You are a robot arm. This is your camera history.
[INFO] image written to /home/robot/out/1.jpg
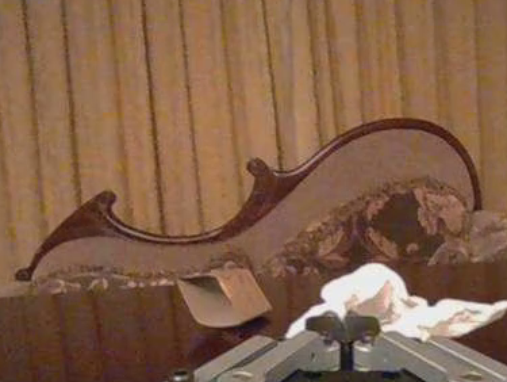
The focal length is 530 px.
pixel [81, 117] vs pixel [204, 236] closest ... pixel [204, 236]
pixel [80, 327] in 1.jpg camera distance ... 0.6 metres
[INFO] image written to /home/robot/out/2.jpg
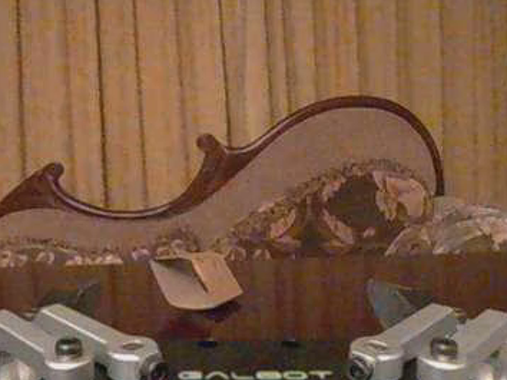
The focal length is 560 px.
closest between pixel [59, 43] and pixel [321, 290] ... pixel [321, 290]
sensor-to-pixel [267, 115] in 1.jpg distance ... 2.4 metres
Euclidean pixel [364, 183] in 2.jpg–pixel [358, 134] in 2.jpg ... 0.3 metres
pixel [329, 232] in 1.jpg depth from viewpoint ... 1.7 metres
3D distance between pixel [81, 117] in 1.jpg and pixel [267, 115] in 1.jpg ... 0.8 metres
